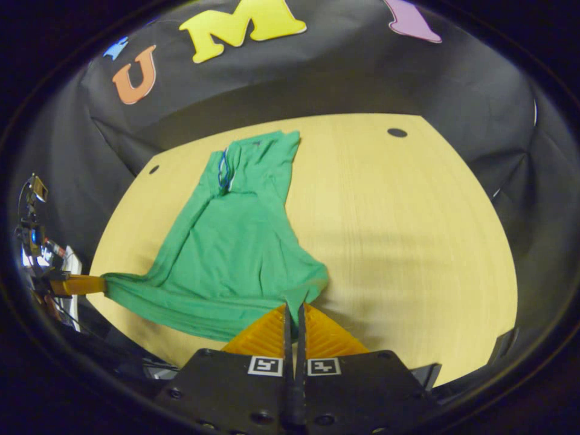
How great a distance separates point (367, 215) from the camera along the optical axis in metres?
0.283

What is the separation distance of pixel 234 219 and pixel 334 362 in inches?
12.33

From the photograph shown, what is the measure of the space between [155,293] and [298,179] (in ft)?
1.149

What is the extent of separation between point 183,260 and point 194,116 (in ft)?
1.887

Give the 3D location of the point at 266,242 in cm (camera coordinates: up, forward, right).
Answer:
(-4.4, 29.5, -3.6)

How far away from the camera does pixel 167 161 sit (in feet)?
2.040

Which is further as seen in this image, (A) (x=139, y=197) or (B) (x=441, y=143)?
(A) (x=139, y=197)

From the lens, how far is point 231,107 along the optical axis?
20.34 inches

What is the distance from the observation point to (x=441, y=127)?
0.403 m

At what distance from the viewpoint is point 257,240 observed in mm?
302

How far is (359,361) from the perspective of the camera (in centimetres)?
5.7

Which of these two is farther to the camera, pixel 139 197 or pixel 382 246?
pixel 139 197

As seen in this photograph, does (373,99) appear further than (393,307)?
Yes

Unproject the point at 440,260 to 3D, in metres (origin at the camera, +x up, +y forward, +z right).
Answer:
(-0.068, 0.206, 0.211)

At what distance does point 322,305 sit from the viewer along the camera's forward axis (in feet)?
0.716

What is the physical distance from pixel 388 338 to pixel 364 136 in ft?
1.541

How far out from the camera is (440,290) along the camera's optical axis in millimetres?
181

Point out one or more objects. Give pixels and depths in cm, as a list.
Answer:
- booth wall (333, 78): 38.7 cm
